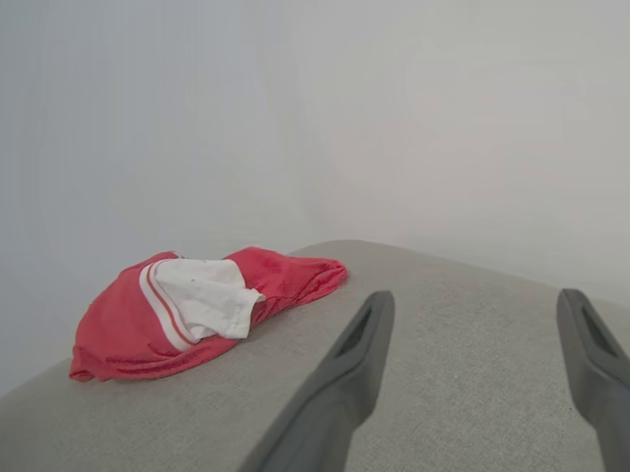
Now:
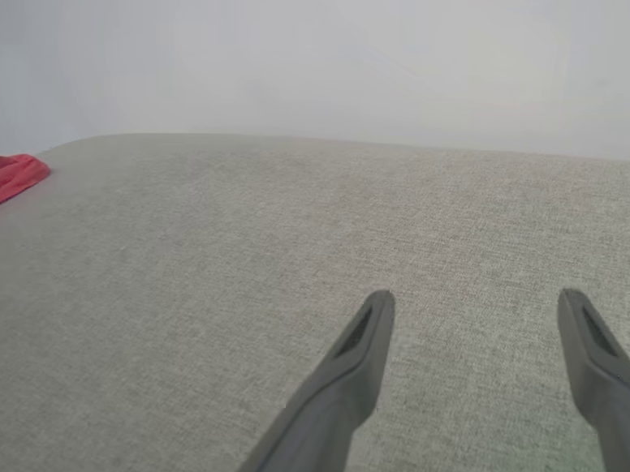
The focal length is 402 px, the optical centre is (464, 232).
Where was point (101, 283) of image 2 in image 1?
[440, 409]
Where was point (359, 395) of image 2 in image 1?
on the gripper
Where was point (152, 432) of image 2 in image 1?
out of view
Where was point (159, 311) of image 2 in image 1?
[501, 449]
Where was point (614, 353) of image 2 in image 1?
on the gripper
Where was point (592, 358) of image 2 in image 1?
on the gripper
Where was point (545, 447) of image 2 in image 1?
out of view
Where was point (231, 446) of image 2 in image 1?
out of view
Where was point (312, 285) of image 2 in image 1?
hidden
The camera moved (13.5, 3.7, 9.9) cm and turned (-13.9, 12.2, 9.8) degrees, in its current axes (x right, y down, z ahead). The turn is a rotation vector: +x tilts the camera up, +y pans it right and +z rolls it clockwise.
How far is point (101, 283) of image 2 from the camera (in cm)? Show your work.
In image 1: (440, 409)
Lens distortion: too large to triangulate
Depth by eye: about 21.8 cm
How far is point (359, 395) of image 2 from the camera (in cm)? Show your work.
In image 1: it moves with the camera, so can't triangulate
Depth by eye: about 8.5 cm
